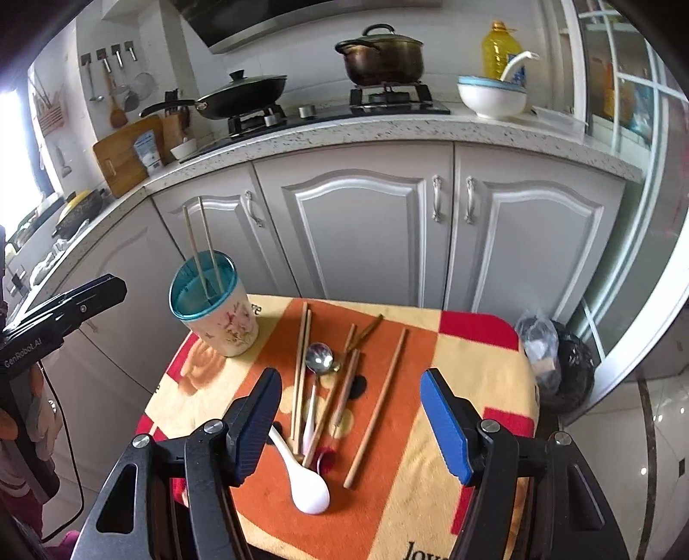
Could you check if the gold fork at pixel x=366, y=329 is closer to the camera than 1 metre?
Yep

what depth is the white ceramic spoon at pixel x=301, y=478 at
0.256 metres

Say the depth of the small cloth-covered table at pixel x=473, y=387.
0.308 metres

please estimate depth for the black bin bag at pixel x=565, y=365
0.540 metres

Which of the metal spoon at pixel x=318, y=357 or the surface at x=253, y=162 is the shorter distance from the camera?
The metal spoon at pixel x=318, y=357

